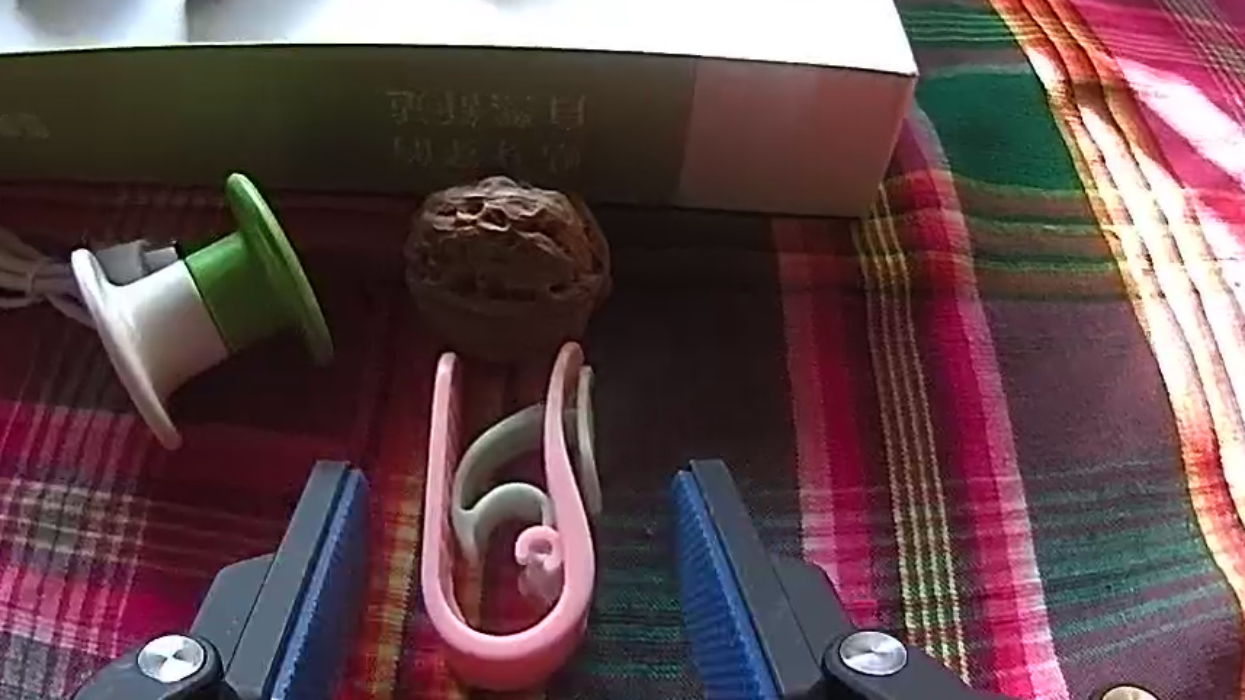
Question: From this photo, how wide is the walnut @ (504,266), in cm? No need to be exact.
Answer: Maybe 3 cm.

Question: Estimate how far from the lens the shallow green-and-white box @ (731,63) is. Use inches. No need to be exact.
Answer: Close to 5 in.

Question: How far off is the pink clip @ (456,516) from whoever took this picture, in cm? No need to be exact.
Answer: 12 cm from the camera.

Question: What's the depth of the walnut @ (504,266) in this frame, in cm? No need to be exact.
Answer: The depth is 13 cm.

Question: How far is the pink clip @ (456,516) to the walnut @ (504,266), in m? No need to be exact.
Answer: Around 0.04 m.

